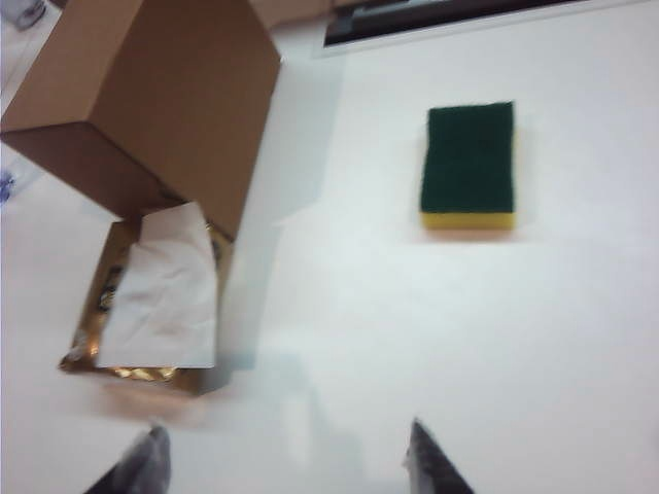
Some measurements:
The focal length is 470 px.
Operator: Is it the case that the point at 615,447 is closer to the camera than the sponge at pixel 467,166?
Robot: yes
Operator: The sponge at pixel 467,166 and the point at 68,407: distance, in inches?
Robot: 15.8 inches
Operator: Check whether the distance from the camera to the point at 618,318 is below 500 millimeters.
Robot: yes
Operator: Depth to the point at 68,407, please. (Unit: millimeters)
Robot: 417 millimeters
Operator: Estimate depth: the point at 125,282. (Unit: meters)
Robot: 0.373 meters
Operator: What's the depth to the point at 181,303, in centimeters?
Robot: 36.0 centimeters
